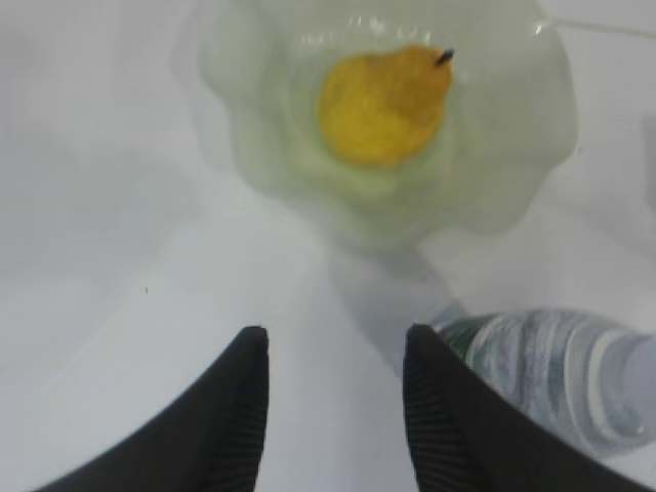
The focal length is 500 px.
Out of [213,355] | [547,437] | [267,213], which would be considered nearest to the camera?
[547,437]

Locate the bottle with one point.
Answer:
(575,369)

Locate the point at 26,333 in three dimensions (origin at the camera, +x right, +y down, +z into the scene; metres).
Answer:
(-0.163, 0.056, 0.274)

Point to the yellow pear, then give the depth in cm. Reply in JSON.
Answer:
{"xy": [384, 104], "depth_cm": 27.0}

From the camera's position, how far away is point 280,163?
0.321 meters

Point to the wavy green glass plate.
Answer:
[491,154]

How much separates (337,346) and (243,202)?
10.5 cm

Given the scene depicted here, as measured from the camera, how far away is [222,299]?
0.293 metres

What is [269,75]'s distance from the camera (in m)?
0.336

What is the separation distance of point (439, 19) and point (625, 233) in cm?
19.2

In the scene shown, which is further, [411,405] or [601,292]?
[601,292]

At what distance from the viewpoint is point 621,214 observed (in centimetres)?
34.4

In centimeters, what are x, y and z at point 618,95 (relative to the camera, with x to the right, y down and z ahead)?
(21.8, -10.0, 38.3)

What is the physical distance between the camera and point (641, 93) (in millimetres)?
387

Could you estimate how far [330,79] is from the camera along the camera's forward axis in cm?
29.8

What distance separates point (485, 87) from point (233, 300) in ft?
0.720

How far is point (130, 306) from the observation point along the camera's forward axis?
28.5 cm

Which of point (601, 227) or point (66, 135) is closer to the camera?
point (66, 135)

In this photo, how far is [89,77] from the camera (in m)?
0.322

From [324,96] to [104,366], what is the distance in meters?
0.193
